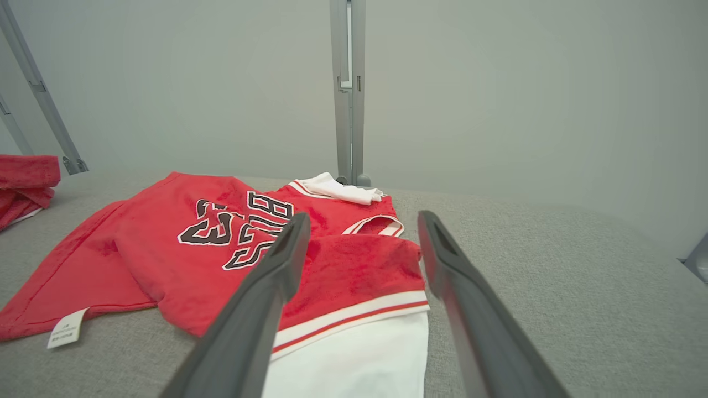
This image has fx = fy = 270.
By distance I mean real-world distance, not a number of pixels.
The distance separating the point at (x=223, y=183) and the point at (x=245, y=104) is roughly 36.7 centimetres.
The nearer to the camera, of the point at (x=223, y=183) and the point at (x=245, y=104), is the point at (x=223, y=183).
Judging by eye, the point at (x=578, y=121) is 57.4 centimetres from the camera.
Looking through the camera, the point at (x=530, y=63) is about 53.8 centimetres away.
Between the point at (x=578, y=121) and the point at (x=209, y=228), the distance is 73.3 centimetres.
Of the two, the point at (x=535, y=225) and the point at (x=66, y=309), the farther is the point at (x=535, y=225).
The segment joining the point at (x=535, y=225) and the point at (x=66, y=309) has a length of 51.8 centimetres.
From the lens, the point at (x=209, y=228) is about 32.4 centimetres away.
